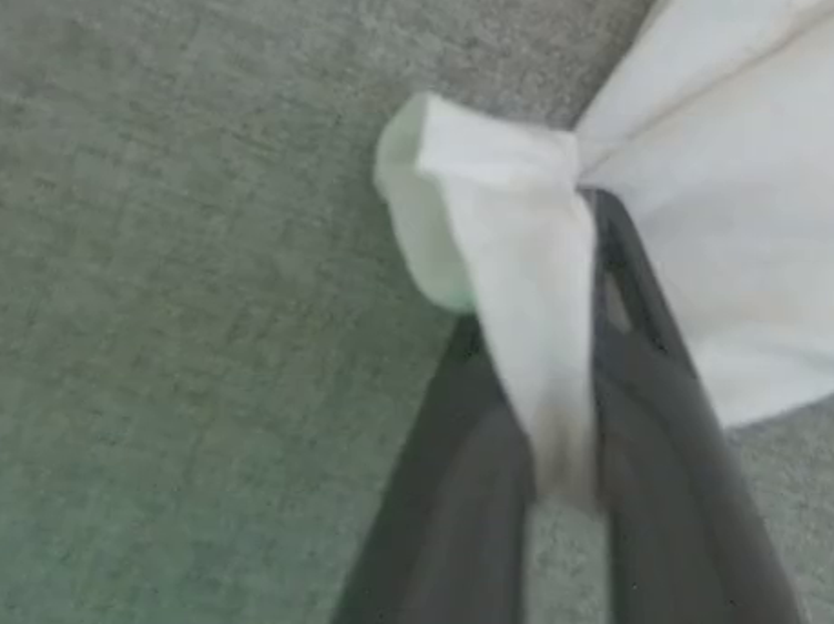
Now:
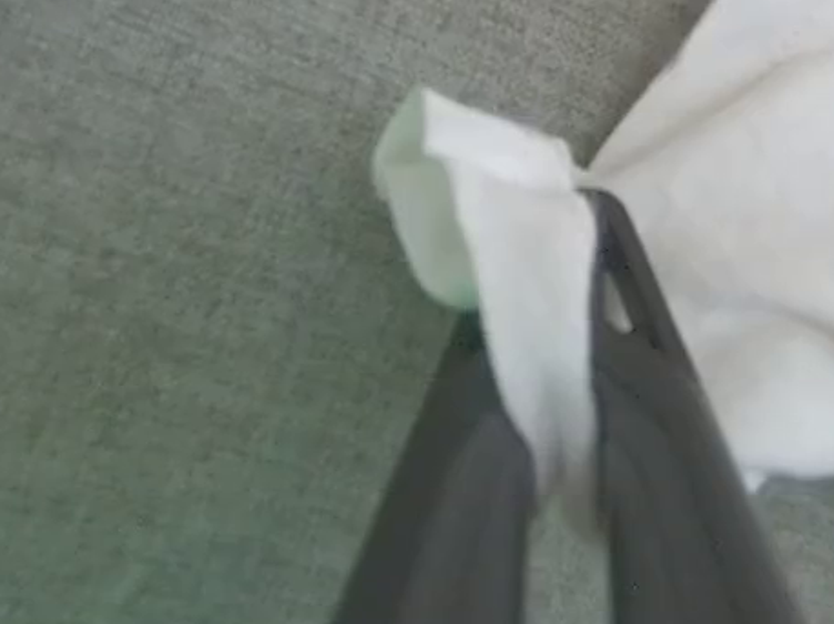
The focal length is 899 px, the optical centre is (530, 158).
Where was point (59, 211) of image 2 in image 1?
[422, 0]
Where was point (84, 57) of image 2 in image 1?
out of view
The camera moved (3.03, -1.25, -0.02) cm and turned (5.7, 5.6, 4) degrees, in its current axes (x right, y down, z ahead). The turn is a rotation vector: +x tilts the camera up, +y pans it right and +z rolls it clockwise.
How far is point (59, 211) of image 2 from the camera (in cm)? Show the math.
In image 1: (422, 0)
Lens distortion: small
With the camera's turn undone = (422, 0) rotated by (-5.7, -5.6, -4) degrees = (326, 100)
Disparity in x = 326 − 59 = 267 px
Pixels from centre = 326 − 530 = -204 px
Depth = (focal length × move right − pixels from centre × move ahead) / disparity = (899 × 3.03 − (-204) × (-0.02)) / 267 = (2723.97 − 4.08) / 267 = 2719.89 / 267 = 10.2 cm
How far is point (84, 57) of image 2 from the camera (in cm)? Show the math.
In image 1: out of view, so can't triangulate
Estimated depth ≈ 10.3 cm
